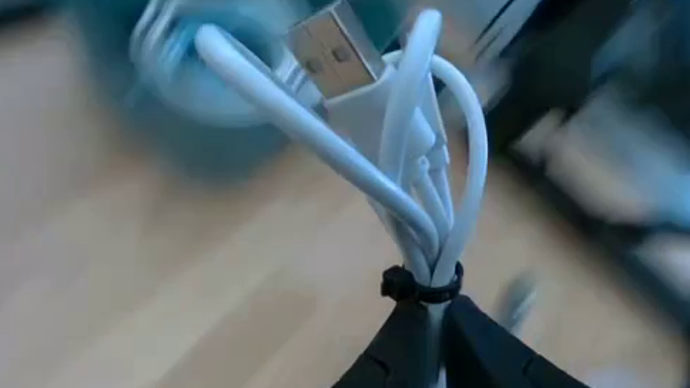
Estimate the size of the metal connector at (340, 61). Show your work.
Real span ≈ 1.5 cm
Edge pixels: (312, 16), (357, 87)
Span in the image = √((357 − 312)² + (87 − 16)²) = 84 px
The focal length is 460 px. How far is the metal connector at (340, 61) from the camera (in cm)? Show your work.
Distance = focal length × real span ÷ span in the image = 460 × 1.5 ÷ 84 = 8.2 cm
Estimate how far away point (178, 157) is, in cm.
40.8
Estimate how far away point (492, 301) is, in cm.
47.9
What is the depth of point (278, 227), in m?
0.418
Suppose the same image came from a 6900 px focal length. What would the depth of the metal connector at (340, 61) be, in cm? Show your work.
Distance = focal length × real span ÷ span in the image = 6900 × 1.5 ÷ 84 = 123.2 cm
